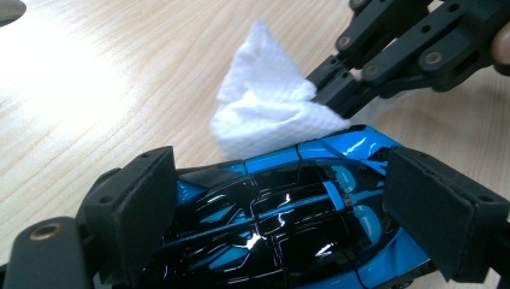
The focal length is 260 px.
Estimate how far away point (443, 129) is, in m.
0.158
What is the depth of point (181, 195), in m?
0.091
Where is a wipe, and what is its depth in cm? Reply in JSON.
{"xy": [265, 108], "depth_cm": 11.1}
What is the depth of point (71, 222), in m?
0.056
